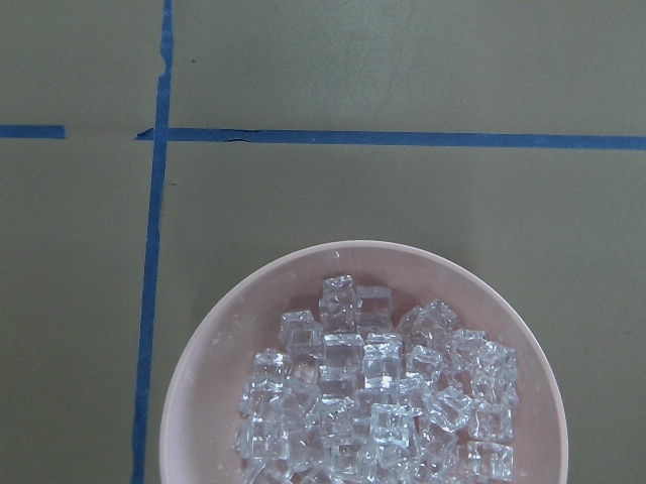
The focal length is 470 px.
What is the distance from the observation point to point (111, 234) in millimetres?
344

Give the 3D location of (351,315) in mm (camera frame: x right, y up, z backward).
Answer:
(18, -48, -301)

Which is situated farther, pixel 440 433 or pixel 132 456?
pixel 132 456

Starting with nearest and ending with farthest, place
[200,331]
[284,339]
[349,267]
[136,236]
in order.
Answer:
[200,331]
[349,267]
[284,339]
[136,236]

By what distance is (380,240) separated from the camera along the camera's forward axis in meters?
0.343

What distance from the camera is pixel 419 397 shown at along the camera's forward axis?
280mm

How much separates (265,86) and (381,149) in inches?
3.94

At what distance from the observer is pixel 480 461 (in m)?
0.273

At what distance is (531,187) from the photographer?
1.137 feet

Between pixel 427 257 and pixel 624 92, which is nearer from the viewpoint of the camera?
pixel 427 257

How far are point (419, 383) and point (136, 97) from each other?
11.37 inches

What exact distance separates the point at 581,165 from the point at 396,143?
139mm

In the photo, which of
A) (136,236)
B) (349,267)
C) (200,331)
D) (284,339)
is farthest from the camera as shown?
(136,236)

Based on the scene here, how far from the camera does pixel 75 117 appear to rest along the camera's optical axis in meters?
0.353

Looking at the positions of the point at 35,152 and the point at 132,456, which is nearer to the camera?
the point at 132,456

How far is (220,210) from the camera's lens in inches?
13.61

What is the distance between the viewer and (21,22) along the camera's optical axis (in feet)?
1.186

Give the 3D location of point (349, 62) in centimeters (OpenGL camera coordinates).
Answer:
(2.0, 13.6, -35.6)

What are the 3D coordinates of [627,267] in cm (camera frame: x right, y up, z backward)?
(22.2, -2.0, -34.0)

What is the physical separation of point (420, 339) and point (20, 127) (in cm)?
33.2

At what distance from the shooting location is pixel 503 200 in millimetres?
346

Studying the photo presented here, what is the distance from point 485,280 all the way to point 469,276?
10.7 centimetres

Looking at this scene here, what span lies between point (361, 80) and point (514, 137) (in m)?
0.122
